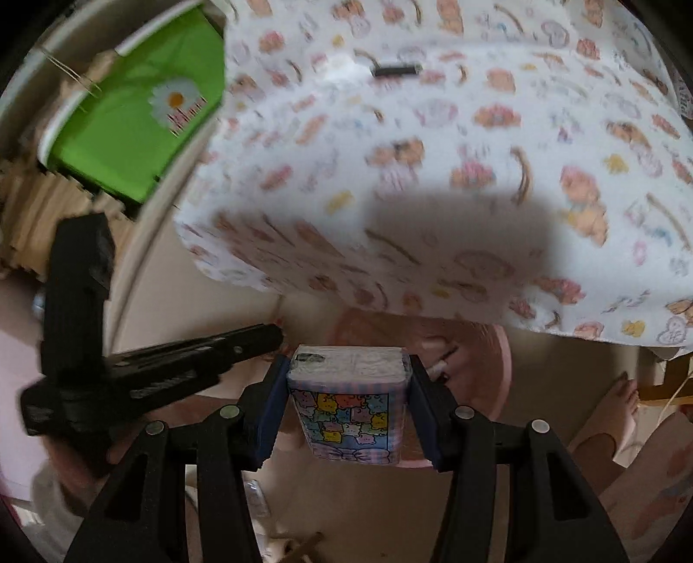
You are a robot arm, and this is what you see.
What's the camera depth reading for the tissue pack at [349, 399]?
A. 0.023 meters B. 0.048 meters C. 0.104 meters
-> C
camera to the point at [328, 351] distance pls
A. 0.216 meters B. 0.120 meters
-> B
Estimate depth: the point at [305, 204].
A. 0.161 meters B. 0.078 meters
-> A
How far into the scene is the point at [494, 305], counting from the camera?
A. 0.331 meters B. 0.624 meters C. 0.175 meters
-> C
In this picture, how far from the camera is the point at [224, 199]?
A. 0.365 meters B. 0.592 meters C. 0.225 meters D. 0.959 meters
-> C
